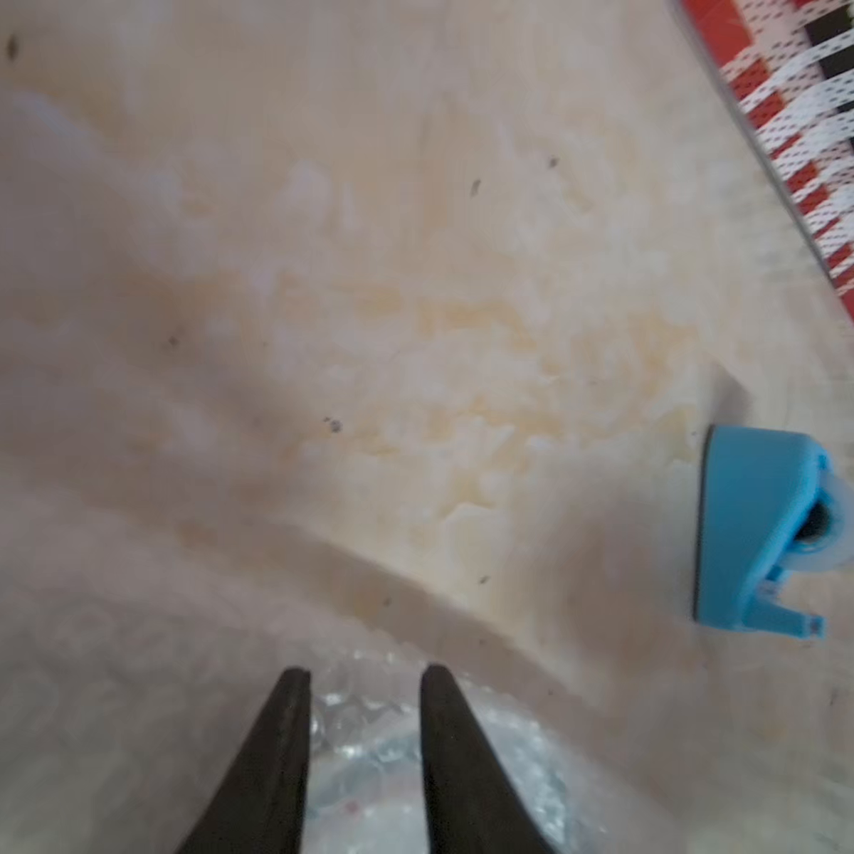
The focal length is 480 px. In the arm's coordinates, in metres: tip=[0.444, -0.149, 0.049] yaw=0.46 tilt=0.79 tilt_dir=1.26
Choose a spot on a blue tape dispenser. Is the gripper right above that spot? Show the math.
Blue tape dispenser: at (758, 529)
Going straight down, the gripper lands at: (281, 640)
Offset right in the picture: about 0.236 m
Offset up in the picture: about 0.010 m
Picture right, in the arm's axes = (cos(yaw), sin(yaw)) = (cos(0.46), sin(0.46)) = (0.896, 0.444)
Picture up, in the arm's axes = (-sin(yaw), cos(yaw)) = (-0.444, 0.896)
Move = offset right * picture right + offset up * picture up = 0.236 * (0.896, 0.444) + 0.010 * (-0.444, 0.896) = (0.207, 0.114) m
Target = tip + move = (0.444, -0.149) + (0.207, 0.114) = (0.651, -0.035) m
Length of the move = sqrt(0.207^2 + 0.114^2) = 0.236 m
Lined up (within 0.02 m)? 0.236 >= 0.02, so no
